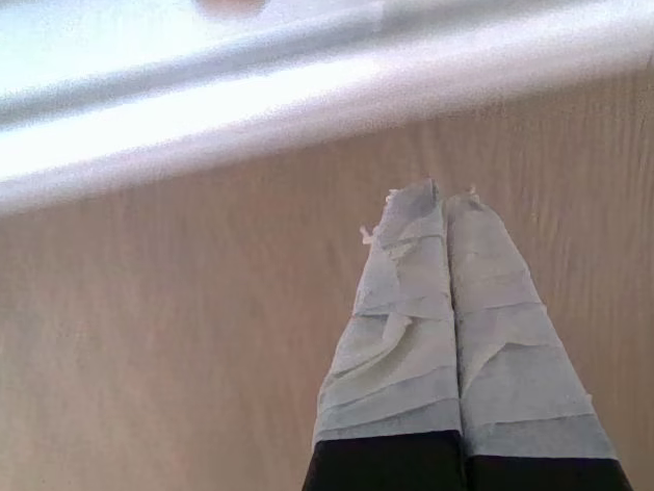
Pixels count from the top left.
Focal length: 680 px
please estimate depth for the surface at (150, 259)
=> 12.6 inches
Estimate how far from the lens the surface at (306, 285) is.
=> 13.1 inches
The surface at (524, 91): less than 8.3 inches from camera? Return a boolean.
=> False
Say how far the surface at (524, 91) is from the surface at (481, 118).
=> 0.9 inches
